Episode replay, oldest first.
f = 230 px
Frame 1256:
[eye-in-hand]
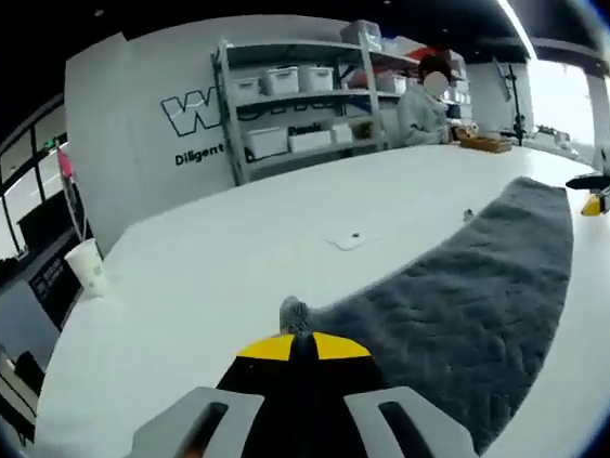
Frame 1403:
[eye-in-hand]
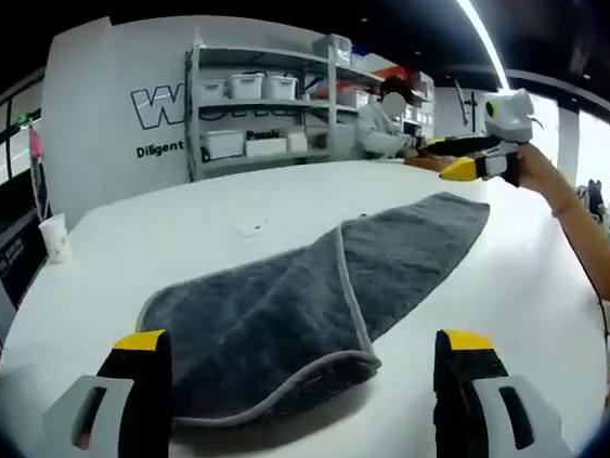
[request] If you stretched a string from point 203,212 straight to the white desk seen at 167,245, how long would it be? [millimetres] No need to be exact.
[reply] 157 millimetres.
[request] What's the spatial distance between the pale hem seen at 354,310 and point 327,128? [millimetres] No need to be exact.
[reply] 3249 millimetres.
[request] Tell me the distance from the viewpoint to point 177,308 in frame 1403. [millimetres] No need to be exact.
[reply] 194 millimetres.
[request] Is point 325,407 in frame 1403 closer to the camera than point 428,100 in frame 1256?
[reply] Yep.
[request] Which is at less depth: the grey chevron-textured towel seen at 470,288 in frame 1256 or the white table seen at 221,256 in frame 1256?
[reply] The grey chevron-textured towel.
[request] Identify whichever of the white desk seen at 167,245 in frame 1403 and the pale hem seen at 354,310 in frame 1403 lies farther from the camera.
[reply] The white desk.
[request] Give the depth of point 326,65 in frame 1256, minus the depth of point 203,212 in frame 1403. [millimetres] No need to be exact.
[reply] 1943 millimetres.
